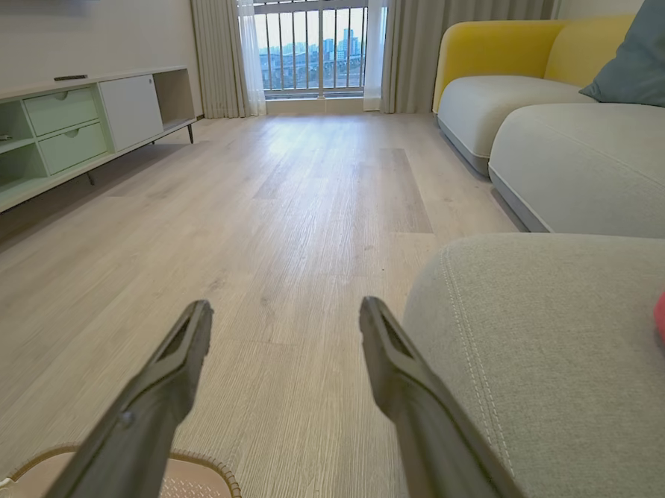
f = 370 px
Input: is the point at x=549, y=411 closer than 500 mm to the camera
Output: Yes
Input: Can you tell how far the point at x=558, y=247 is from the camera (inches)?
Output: Around 17.9 in
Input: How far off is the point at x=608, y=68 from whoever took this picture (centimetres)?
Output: Around 154.5 cm
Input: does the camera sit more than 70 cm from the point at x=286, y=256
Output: Yes
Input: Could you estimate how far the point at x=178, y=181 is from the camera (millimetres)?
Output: Around 1850 mm
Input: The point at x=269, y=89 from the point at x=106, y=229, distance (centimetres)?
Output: Around 275.3 cm
